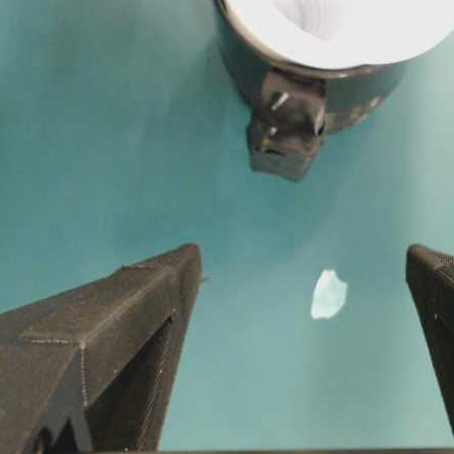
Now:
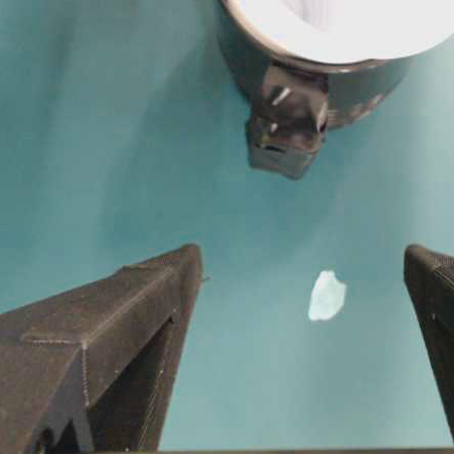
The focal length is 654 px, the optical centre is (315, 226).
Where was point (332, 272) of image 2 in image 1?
[333, 272]
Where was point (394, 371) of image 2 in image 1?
[395, 368]
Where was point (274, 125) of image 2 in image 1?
[274, 129]
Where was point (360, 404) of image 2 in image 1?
[361, 401]
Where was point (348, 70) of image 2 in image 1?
[346, 75]
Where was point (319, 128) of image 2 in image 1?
[318, 132]
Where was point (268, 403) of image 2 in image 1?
[271, 400]
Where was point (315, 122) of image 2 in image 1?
[313, 126]
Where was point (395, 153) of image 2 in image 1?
[394, 154]
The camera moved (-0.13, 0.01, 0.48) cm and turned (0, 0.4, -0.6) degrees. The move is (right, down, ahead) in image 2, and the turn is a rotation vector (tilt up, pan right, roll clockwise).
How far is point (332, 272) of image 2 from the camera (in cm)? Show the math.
Same point in image 1: (333, 272)
Lens distortion: small
With the camera's turn undone = (333, 272) rotated by (0, -0.4, 0.6) degrees = (328, 272)
Shift in x = 328 - 332 = -4 px, too small to triangulate
Depth by eye ≈ 23.5 cm
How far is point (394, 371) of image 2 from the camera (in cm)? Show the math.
Same point in image 1: (395, 368)
Lens distortion: small
With the camera's turn undone = (395, 368) rotated by (0, -0.4, 0.6) degrees = (389, 369)
Shift in x = 389 - 394 = -5 px, too small to triangulate
Depth by eye ≈ 23.2 cm
